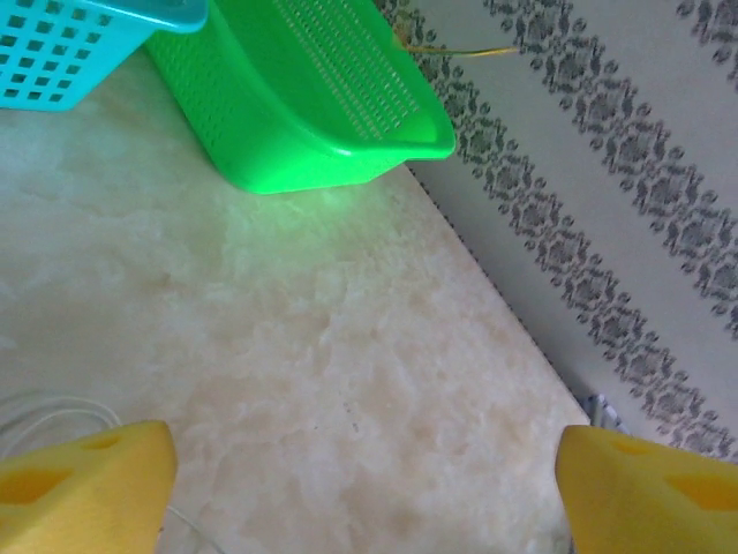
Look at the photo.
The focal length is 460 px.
**Question:** Which side edge of the image is the light blue basket located at (60, 46) not close to, right or left?
**Answer:** right

**Question:** To bring the light blue basket located at (60, 46) to the middle of the view, should the viewport pan right or left?
**Answer:** left

